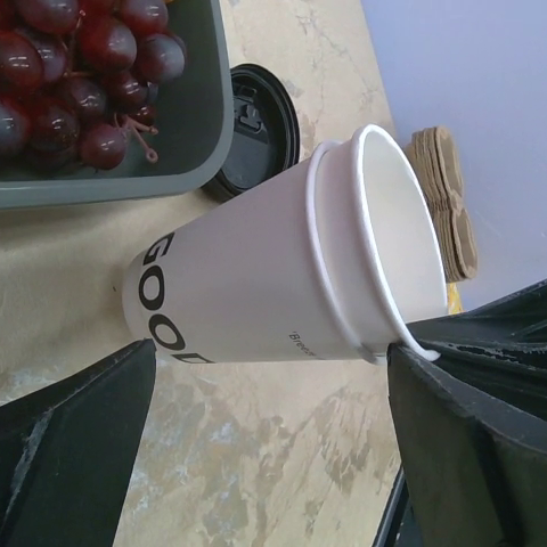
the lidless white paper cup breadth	71 mm
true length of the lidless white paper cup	130 mm
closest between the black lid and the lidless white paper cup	The lidless white paper cup
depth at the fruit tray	237 mm
